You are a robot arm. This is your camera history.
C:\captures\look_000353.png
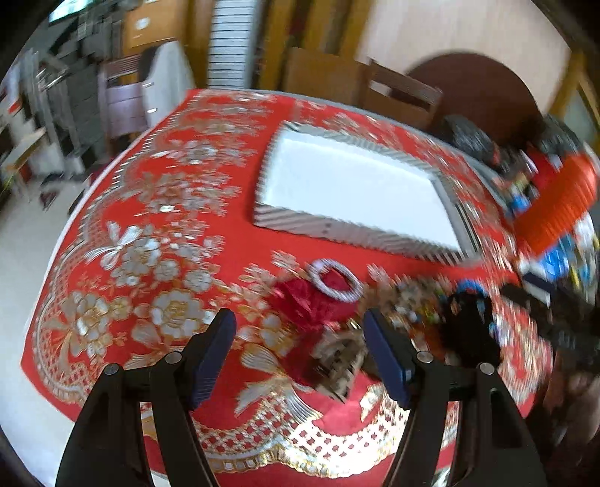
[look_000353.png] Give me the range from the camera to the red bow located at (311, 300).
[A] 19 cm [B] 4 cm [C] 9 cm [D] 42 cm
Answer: [A]
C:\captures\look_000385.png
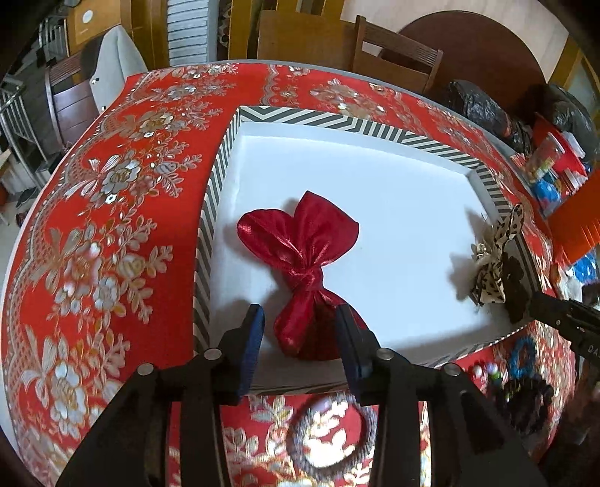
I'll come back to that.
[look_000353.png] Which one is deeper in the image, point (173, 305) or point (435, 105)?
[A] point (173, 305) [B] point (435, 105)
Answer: [B]
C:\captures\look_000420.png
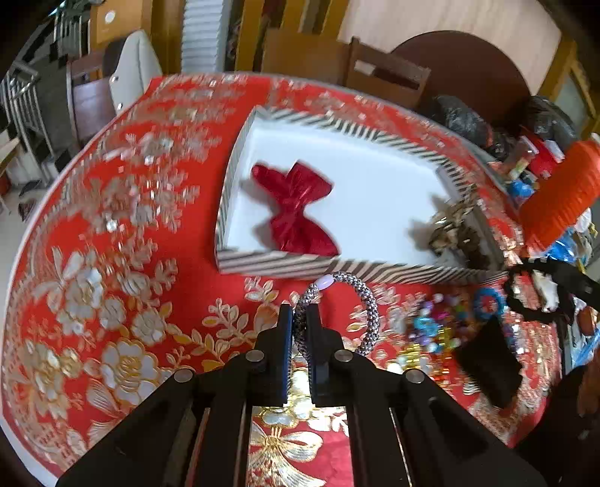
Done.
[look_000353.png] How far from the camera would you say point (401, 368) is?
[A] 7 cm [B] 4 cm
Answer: [A]
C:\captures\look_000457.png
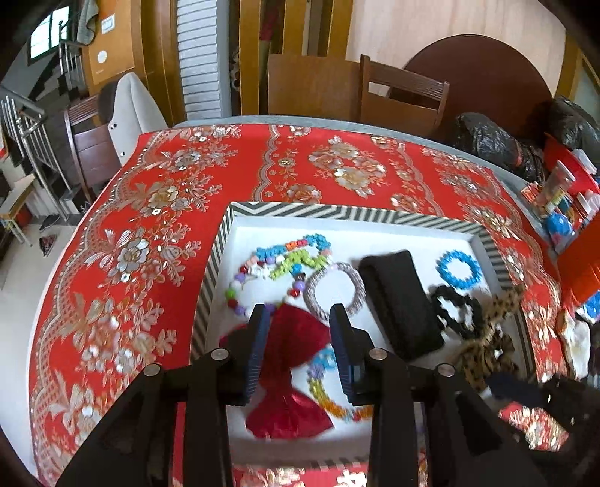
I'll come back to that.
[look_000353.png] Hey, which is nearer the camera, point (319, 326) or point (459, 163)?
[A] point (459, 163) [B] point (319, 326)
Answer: [B]
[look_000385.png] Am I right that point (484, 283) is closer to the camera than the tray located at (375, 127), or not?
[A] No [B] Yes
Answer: [B]
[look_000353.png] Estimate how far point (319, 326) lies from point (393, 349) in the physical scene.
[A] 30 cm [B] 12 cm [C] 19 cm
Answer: [B]
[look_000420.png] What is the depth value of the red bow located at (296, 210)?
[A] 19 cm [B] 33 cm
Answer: [A]
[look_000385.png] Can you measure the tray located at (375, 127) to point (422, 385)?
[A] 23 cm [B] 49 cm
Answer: [A]
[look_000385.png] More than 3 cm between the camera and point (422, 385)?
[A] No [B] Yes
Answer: [B]
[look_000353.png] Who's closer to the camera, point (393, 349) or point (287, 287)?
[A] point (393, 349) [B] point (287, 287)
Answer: [A]
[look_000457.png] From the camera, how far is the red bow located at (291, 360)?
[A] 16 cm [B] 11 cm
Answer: [A]
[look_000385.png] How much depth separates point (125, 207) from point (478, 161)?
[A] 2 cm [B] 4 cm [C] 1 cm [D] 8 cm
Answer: [D]
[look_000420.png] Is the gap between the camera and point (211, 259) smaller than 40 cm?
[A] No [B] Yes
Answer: [B]
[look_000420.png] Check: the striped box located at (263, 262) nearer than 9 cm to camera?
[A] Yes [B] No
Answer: [B]
